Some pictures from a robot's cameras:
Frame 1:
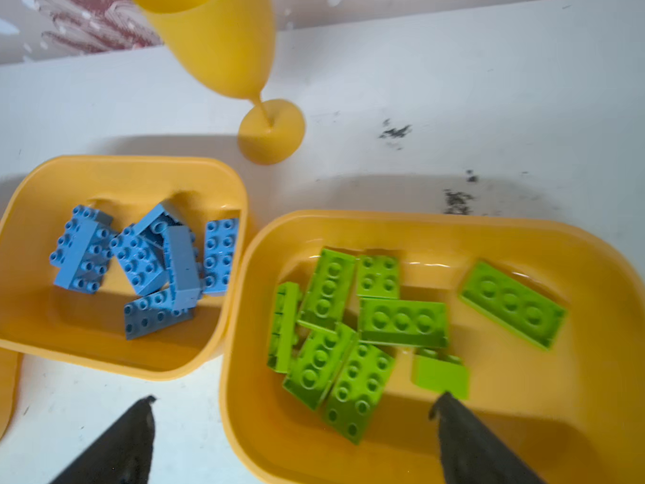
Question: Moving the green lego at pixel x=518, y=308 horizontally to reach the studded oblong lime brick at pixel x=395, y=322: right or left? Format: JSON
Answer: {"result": "left"}

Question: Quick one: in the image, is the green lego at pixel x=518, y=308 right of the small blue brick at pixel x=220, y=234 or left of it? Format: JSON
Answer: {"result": "right"}

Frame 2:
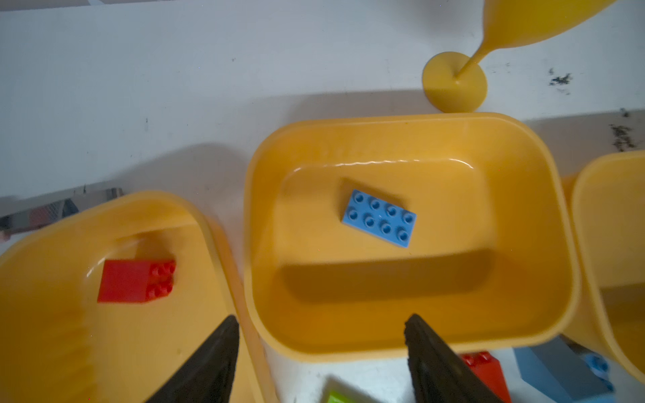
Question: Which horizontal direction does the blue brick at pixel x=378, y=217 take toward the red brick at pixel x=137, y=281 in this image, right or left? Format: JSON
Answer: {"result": "left"}

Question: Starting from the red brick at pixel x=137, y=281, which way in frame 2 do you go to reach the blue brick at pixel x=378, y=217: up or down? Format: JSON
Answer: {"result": "up"}

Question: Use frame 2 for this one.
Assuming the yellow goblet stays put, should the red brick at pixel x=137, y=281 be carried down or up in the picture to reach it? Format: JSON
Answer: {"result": "up"}

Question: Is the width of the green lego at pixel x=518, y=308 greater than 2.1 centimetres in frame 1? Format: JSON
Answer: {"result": true}

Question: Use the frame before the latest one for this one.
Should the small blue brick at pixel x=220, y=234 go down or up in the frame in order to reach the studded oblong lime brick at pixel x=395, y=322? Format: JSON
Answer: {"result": "down"}

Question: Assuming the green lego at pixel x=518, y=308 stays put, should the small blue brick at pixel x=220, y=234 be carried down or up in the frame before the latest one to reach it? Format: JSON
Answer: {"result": "down"}

